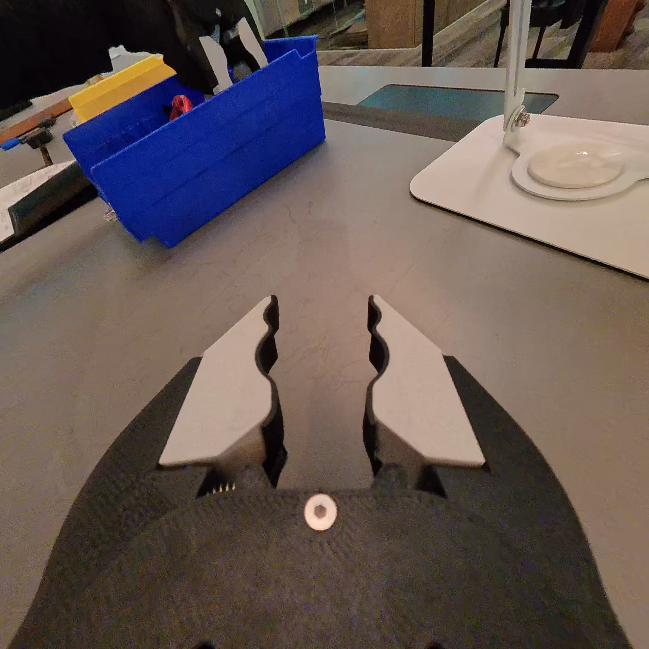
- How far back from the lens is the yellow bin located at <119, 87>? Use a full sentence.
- Measured from the camera, the yellow bin located at <119, 87> is 0.581 meters away.
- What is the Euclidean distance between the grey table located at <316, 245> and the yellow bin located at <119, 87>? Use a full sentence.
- The vector from the grey table located at <316, 245> to the yellow bin located at <119, 87> has a length of 0.683 meters.
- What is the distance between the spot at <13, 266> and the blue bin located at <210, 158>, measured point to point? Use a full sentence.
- Measured in 3D, the distance from the spot at <13, 266> to the blue bin located at <210, 158> is 0.381 meters.
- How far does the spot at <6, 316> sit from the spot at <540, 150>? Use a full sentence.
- The real-world distance between the spot at <540, 150> and the spot at <6, 316> is approximately 0.619 meters.
